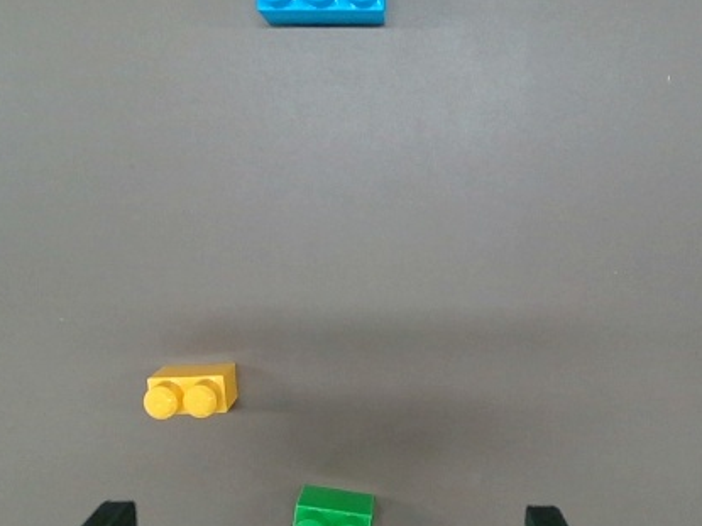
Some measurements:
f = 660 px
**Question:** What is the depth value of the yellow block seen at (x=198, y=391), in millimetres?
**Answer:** ~504 mm

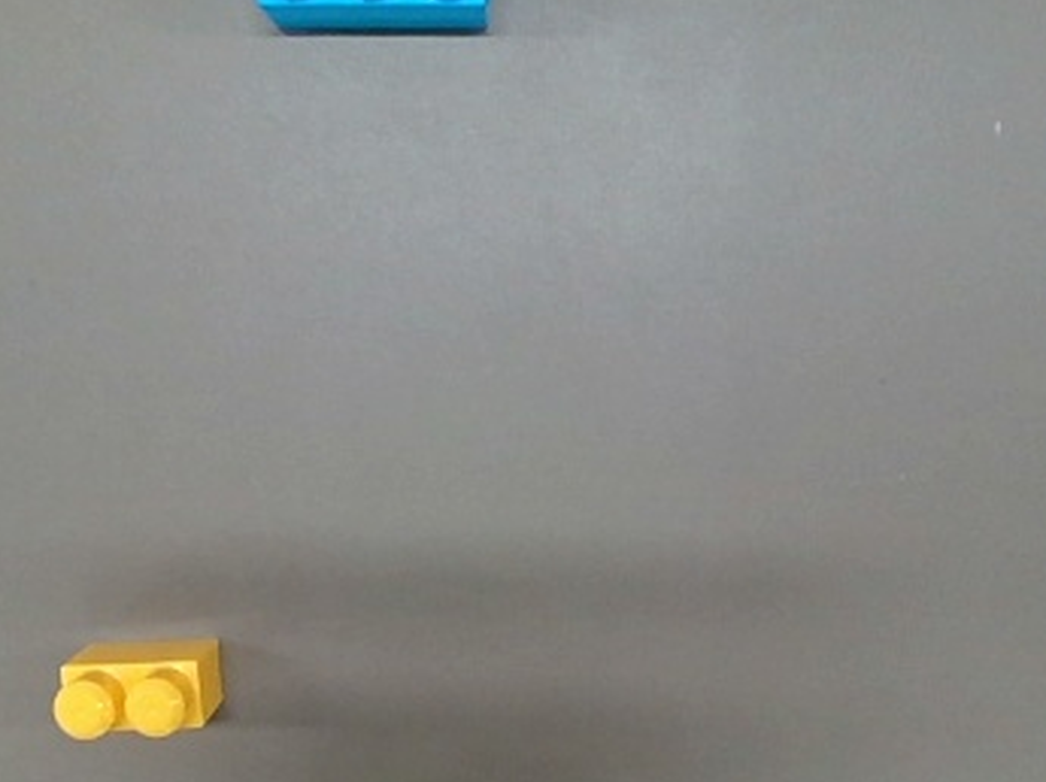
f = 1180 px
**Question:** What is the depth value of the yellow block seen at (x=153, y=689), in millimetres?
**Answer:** ~503 mm

